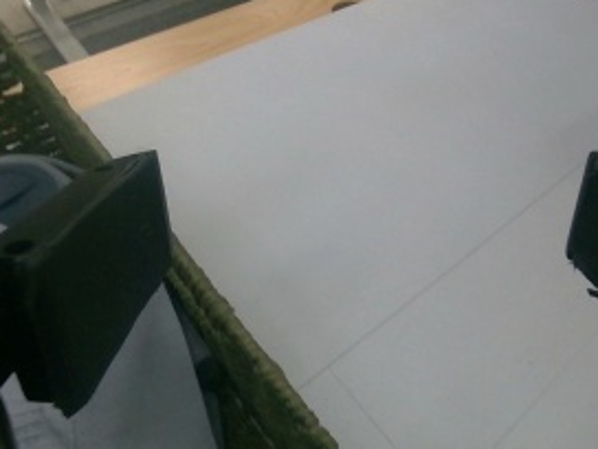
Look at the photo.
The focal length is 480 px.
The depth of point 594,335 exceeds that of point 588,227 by 8.2in.
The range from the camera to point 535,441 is 10.1in.
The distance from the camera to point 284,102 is 16.7in.
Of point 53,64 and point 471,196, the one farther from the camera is point 53,64.
